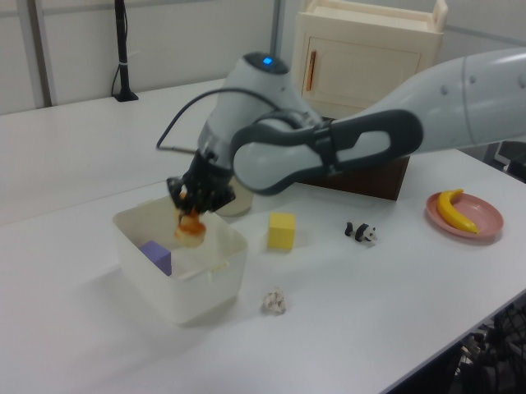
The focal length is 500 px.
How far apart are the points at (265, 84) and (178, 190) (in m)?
0.263
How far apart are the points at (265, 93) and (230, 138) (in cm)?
9.5
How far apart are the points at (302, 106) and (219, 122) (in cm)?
13.2
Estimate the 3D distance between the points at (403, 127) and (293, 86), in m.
0.203
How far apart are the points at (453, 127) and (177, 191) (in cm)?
46.8
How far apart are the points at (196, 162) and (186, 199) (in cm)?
10.7
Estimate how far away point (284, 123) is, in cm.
69.0
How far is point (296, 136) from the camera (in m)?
0.639
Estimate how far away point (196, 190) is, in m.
0.866
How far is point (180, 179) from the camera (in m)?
0.866
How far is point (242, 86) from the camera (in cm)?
71.8
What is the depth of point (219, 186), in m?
0.849
